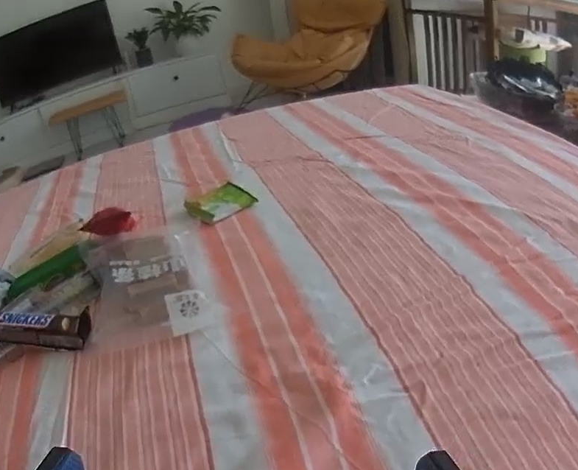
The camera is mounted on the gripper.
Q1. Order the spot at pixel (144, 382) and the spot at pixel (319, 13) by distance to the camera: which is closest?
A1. the spot at pixel (144, 382)

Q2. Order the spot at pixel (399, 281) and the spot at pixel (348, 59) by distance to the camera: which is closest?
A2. the spot at pixel (399, 281)

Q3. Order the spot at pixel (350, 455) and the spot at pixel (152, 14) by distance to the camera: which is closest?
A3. the spot at pixel (350, 455)

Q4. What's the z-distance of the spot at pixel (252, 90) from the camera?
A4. 2.31 m

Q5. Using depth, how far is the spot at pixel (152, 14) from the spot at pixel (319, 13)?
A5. 1.08 m

